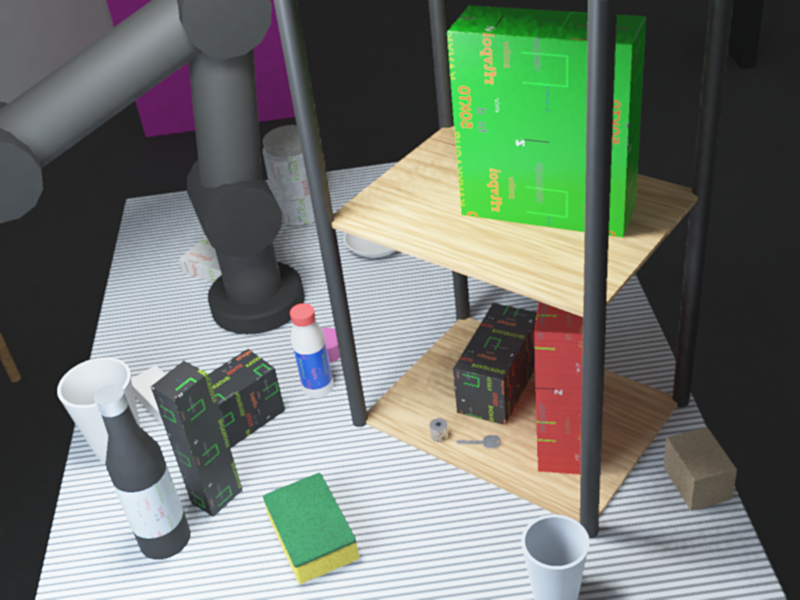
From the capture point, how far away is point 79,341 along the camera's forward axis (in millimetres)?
2849

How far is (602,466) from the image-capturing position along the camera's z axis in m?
1.166

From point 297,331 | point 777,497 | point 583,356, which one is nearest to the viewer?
point 583,356

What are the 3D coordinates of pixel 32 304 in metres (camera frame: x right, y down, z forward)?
(-1.102, 0.014, 3.011)

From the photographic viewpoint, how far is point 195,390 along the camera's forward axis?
1.074 metres

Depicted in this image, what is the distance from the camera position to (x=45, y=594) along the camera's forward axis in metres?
1.110

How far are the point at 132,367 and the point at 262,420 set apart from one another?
240 millimetres

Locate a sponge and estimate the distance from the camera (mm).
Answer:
(310, 527), 1101 mm

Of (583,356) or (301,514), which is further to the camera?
(301,514)

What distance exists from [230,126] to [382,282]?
1.166 ft

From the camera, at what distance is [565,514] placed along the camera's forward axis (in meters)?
1.117

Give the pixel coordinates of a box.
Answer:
[538,115]

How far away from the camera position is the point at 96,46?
116.3 centimetres

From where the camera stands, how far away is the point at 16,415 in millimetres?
2632

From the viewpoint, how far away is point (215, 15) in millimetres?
1154

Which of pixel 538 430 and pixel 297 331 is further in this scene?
pixel 297 331

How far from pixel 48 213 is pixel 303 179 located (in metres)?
2.113

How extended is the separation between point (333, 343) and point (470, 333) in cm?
18.7

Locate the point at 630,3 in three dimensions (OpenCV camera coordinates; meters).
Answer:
(0.981, -1.262, 4.274)
